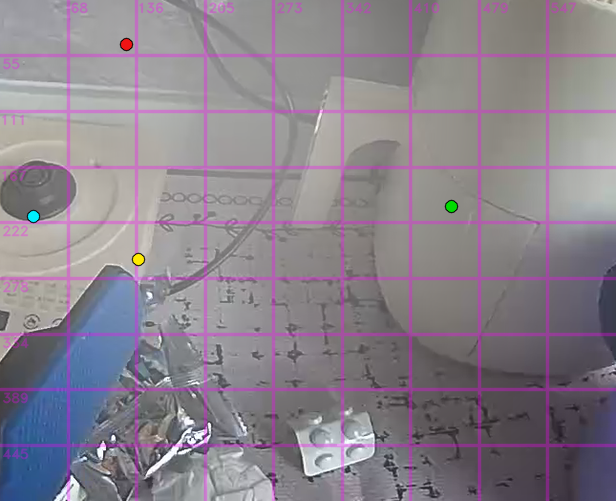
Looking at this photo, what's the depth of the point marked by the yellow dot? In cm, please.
35.8 centimeters
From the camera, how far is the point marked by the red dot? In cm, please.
41.1 centimeters
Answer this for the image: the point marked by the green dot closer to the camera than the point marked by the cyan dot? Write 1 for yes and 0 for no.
1
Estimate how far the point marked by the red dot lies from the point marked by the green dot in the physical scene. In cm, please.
27.5 centimeters
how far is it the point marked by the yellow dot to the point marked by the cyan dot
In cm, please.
8.2 centimeters
